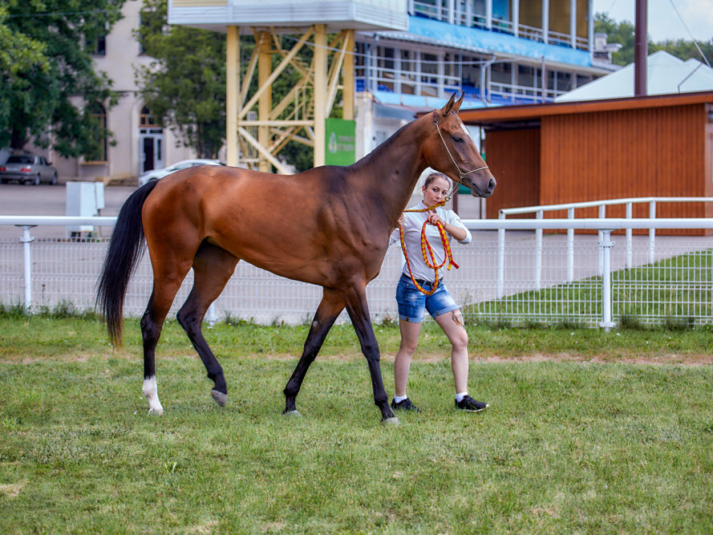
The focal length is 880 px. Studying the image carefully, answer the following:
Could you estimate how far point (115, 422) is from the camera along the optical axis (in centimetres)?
601

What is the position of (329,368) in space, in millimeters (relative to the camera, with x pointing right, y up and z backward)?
(-243, -901, -7850)

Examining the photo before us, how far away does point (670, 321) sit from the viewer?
9.46m

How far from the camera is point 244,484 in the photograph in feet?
15.5

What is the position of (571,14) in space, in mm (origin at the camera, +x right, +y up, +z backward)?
(14995, 17683, -61556)

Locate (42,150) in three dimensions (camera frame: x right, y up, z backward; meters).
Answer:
(-18.88, 7.05, -52.85)

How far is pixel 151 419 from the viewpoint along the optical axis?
6106 mm

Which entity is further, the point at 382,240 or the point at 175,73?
the point at 175,73

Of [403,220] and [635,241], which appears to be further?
[635,241]

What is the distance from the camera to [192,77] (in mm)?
43095

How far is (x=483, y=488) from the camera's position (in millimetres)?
4603

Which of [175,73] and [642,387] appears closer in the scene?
[642,387]

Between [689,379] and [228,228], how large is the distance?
3.90m

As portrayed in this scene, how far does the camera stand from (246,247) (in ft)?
20.6

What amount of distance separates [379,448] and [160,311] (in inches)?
81.9

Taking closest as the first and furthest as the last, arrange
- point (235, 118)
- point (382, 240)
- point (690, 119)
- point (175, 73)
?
point (382, 240) → point (690, 119) → point (235, 118) → point (175, 73)

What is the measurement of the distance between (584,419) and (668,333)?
3.75 meters

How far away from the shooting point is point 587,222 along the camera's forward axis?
9543 millimetres

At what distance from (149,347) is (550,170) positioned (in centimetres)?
1958

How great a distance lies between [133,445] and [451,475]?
6.55ft

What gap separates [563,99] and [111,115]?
1228 inches

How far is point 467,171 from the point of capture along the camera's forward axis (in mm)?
5947

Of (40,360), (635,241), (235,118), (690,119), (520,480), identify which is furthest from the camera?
(235,118)
